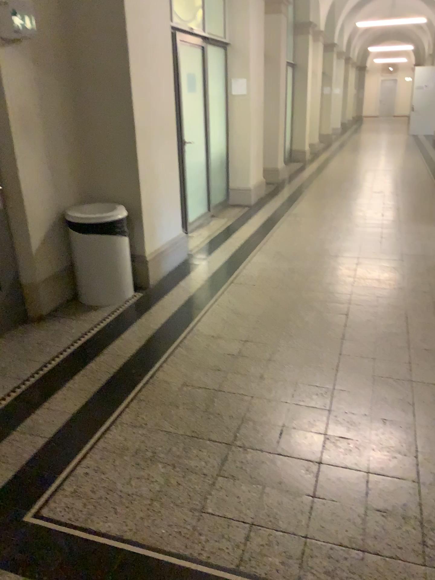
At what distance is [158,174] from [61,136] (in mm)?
891

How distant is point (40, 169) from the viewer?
3453 millimetres

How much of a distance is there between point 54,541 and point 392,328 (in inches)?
95.6

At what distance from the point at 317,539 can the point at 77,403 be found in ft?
4.59

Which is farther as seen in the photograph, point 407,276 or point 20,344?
point 407,276

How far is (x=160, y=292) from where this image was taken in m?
4.01

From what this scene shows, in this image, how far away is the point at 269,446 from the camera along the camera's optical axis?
220cm

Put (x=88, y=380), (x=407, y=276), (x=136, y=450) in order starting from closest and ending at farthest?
(x=136, y=450), (x=88, y=380), (x=407, y=276)

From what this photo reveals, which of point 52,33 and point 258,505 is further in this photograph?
point 52,33

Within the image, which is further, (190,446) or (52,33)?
(52,33)

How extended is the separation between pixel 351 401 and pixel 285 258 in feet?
7.77

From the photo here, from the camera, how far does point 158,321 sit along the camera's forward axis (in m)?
3.47

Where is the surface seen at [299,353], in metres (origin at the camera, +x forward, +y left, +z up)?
(2.99, -0.51, -0.43)

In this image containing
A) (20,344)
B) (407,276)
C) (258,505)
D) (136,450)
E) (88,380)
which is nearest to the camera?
(258,505)

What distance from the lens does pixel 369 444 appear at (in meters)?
2.20

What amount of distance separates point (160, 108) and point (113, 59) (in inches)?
24.4

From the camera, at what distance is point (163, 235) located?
4406mm

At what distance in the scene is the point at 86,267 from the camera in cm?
370

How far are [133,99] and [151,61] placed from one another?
427 mm

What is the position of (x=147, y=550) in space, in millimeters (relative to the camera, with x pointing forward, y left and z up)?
(1704, 245, -945)

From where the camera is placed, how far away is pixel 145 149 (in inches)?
156

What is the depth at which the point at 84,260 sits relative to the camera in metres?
3.69

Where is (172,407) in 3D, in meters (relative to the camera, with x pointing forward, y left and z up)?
(2.51, 0.23, -0.65)
